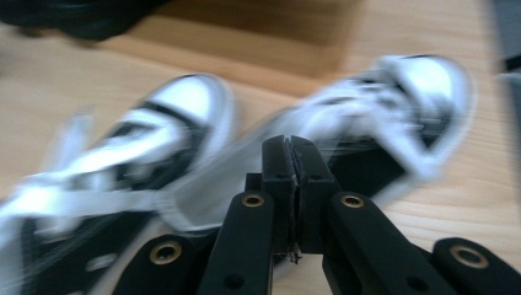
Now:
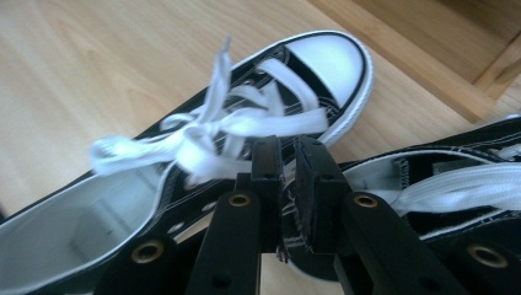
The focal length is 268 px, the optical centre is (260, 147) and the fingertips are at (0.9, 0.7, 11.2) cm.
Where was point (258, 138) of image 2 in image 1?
[132, 169]
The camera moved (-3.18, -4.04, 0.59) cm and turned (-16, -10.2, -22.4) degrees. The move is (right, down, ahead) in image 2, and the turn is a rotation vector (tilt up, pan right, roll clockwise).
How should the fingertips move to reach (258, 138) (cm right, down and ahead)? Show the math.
Match in image 1: (132, 169)
Lens distortion: small
Corrected for the turn = (132, 169) rotated by (16, 10.2, 22.4) degrees = (198, 56)
Disparity in y = 56 - 138 = -82 px
Pixels from centre = 56 - 147 = -91 px
Depth = (focal length * move down - pixels from centre * move ahead) / disparity = (268 * (-4.04) - (-91) * 0.59) / (-82) = (-1082.72 - (-53.69)) / (-82) = -1029.03 / (-82) = 12.5 cm
Right of the camera = (x - centre x) * depth / focal length = (258 - 260) * 12.5 / 268 = -0.1 cm
Down from the camera = (y - centre y) * depth / focal length = (138 - 147) * 12.5 / 268 = -0.4 cm
Offset = (right, down, depth) - fingertips = (-0.1, -0.4, 12.5) - (0.9, 0.7, 11.2) = (-1.0, -1.1, 1.3) cm
Between the fingers? no
